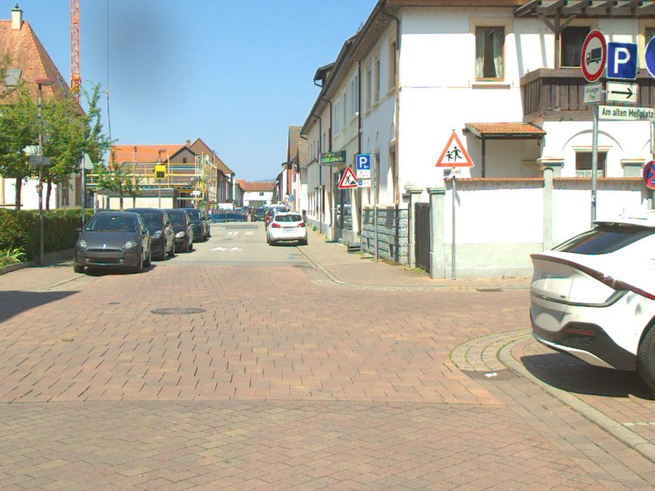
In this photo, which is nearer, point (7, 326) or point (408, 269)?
point (7, 326)

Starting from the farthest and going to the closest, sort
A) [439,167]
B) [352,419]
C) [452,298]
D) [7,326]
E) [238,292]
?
[439,167], [238,292], [452,298], [7,326], [352,419]

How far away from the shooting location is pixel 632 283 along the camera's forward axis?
7.29 meters

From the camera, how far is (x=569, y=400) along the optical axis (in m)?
7.38

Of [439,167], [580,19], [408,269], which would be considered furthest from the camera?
[580,19]

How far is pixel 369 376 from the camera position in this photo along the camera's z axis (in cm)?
835

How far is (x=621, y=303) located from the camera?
7.06 meters

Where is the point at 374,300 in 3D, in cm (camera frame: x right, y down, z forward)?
(76, 85, 1438)

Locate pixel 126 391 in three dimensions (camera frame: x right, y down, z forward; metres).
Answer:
(-1.74, 1.21, 7.51)

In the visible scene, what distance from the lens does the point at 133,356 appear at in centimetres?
931

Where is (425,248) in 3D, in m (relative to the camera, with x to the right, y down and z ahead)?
(2.32, 0.08, 20.81)

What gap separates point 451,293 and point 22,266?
11473 mm

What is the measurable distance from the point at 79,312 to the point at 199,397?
236 inches

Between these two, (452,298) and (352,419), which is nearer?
(352,419)

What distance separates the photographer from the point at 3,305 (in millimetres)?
13953

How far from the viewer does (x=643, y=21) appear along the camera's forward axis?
2310 centimetres

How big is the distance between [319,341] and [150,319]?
270 centimetres

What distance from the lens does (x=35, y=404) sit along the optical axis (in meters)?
7.04

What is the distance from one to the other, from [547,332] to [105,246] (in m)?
14.9

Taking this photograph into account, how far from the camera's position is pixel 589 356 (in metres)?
7.45

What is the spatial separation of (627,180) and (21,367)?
551 inches

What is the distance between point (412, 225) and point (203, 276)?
531 cm

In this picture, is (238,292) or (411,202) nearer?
(238,292)
